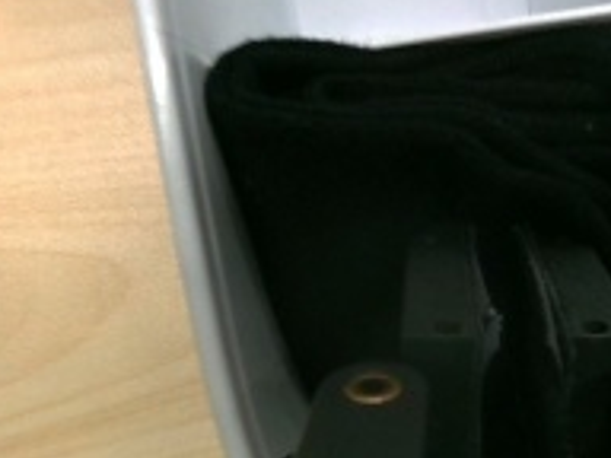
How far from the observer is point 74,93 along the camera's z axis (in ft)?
0.520

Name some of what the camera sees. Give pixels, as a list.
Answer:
- folded black cloth (453, 154)

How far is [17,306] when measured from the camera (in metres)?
0.163

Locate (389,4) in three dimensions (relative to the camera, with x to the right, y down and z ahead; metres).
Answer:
(0.019, -0.049, 0.150)

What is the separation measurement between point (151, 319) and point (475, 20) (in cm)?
9.7

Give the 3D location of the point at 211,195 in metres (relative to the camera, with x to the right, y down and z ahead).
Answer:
(-0.009, -0.004, 0.076)

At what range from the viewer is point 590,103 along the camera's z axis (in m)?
0.085

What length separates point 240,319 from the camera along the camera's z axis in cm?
8.4

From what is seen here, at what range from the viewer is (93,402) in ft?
0.534

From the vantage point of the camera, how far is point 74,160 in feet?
0.523

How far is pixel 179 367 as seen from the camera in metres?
0.161

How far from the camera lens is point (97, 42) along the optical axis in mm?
157

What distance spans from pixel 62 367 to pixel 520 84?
12.1 cm
